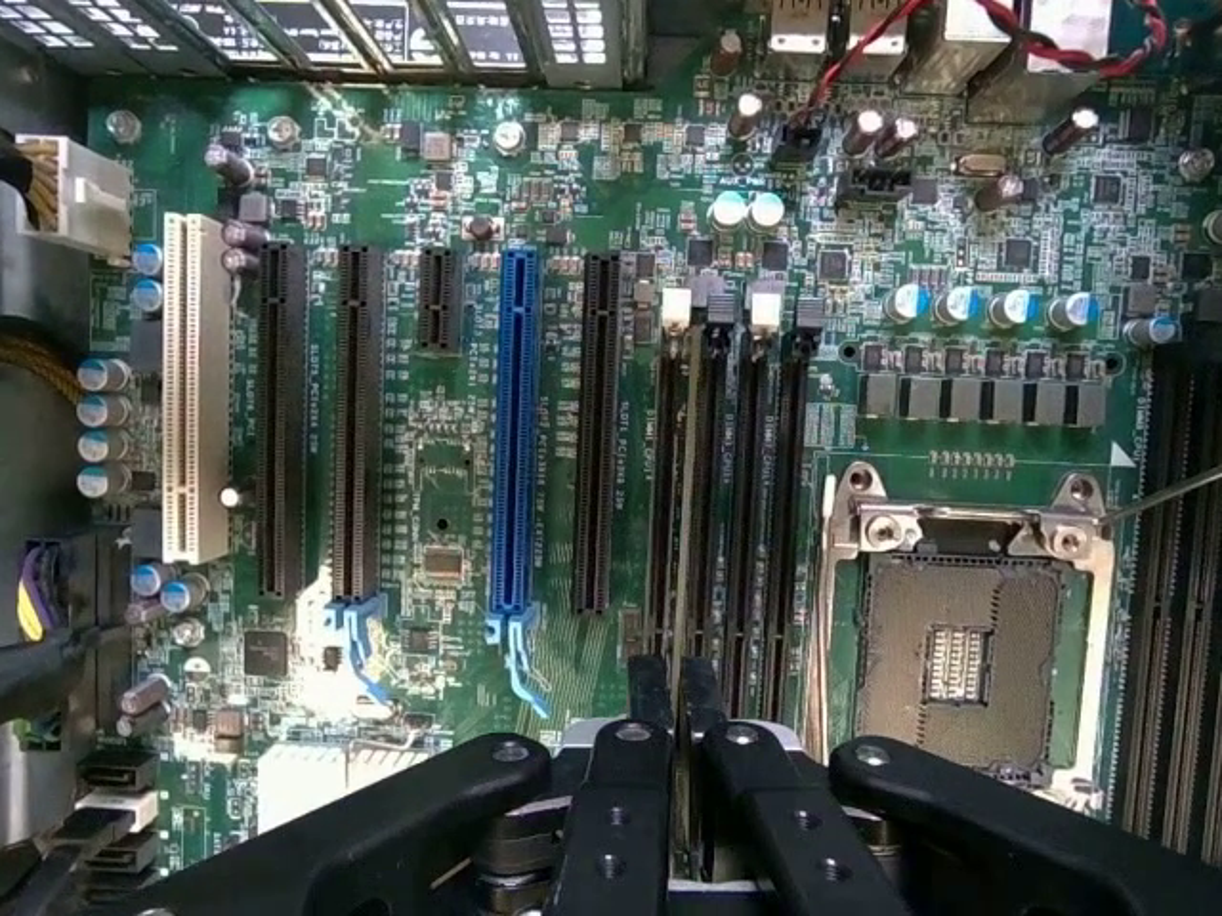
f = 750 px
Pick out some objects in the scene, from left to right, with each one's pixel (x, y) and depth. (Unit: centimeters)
1. white power connector: [94, 191]; 17.5 cm
2. green computer motherboard: [936, 310]; 18.6 cm

